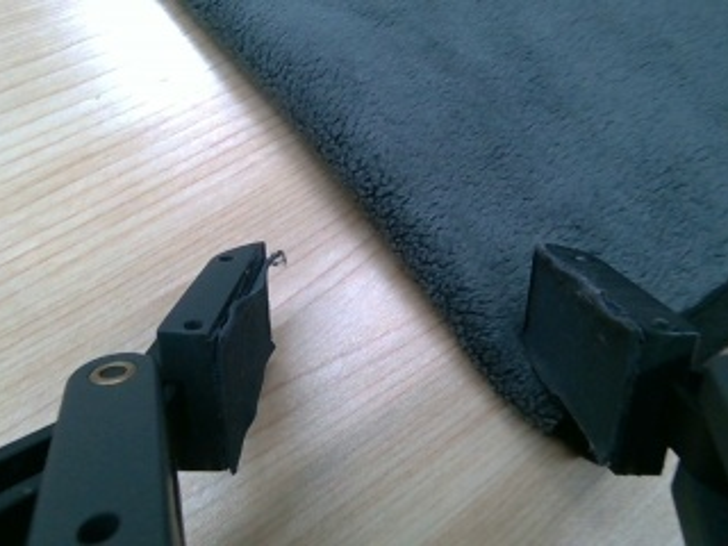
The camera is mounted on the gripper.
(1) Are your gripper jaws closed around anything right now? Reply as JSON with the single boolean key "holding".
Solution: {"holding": false}
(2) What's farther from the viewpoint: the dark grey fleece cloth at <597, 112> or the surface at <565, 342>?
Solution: the dark grey fleece cloth at <597, 112>
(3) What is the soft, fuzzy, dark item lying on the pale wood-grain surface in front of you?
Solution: It is a piece of dark grey fleecy cloth, like a blanket or towel.
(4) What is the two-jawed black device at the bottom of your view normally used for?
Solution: It is a gripper, used for grasping and holding objects.
